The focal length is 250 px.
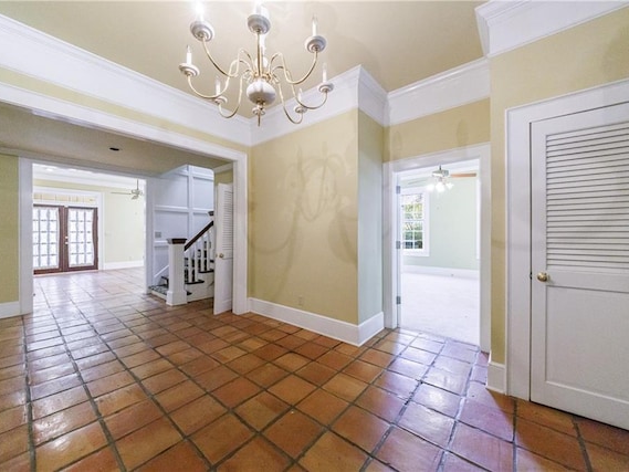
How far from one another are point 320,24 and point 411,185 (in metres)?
6.56

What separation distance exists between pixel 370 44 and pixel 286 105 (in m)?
1.31

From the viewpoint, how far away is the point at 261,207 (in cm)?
368

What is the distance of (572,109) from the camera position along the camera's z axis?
168 centimetres

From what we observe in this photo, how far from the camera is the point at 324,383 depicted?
204cm

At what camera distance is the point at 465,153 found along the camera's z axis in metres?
2.65

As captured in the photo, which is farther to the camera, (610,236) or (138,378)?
(138,378)

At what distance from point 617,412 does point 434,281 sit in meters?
4.98

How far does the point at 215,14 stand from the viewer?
1916 mm

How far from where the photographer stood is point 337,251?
2878 millimetres

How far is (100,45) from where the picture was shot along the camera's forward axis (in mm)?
2217

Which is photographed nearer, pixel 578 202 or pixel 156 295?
pixel 578 202

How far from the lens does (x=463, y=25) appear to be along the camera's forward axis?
206cm

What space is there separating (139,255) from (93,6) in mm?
8732

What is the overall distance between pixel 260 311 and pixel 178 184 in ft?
13.0

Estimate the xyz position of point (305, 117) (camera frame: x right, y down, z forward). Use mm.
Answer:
(-117, -1468, 3109)

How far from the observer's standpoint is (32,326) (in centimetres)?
322

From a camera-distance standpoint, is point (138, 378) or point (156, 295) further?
point (156, 295)

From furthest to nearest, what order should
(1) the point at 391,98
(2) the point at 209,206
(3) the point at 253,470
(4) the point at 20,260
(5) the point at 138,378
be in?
(2) the point at 209,206, (4) the point at 20,260, (1) the point at 391,98, (5) the point at 138,378, (3) the point at 253,470

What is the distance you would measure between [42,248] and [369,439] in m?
10.1

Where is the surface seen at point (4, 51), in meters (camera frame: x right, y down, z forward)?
(-2.48, -1.48, 1.96)

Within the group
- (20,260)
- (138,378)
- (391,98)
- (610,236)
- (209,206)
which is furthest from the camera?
(209,206)

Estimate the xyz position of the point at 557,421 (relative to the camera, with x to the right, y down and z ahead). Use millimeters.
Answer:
(1552, 1187, 1635)
